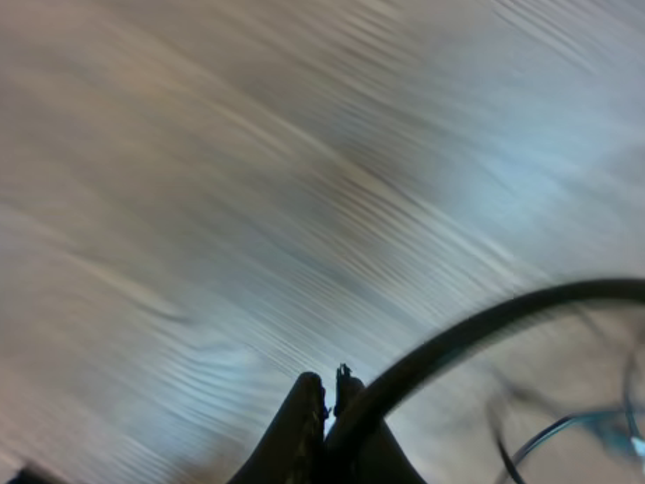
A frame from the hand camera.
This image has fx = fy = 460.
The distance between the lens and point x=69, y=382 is thirty-seven centimetres.
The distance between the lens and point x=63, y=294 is thirty-six centimetres.
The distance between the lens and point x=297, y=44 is thirty centimetres.
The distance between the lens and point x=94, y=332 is thirty-six centimetres.
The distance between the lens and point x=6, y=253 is thirty-six centimetres.
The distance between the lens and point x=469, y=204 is thirty centimetres.
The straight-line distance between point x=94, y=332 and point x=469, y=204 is thirty centimetres.
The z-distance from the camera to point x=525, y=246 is thirty centimetres.
